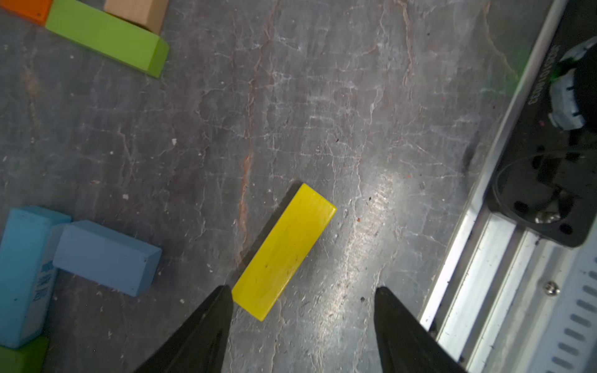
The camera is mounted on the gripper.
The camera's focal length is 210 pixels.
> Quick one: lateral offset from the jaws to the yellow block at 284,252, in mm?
Left 11 millimetres.
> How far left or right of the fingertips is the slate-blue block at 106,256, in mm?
Left 130 millimetres.
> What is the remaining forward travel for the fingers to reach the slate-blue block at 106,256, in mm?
~40 millimetres.
